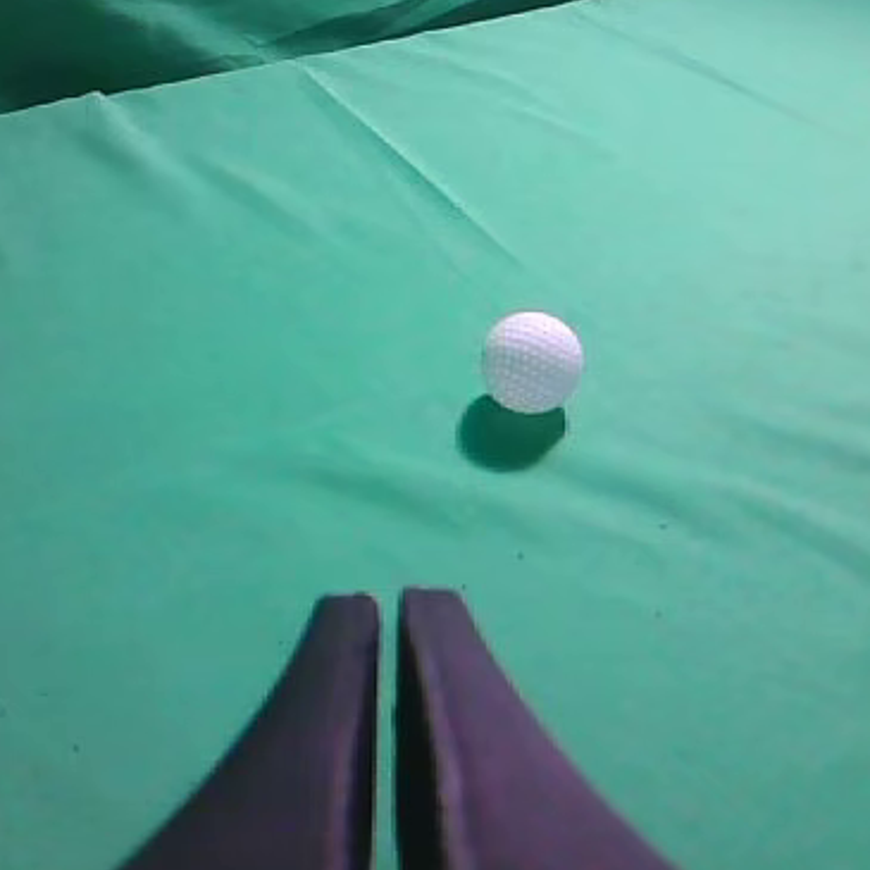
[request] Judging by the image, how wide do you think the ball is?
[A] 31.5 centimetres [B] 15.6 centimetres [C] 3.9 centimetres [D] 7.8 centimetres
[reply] C
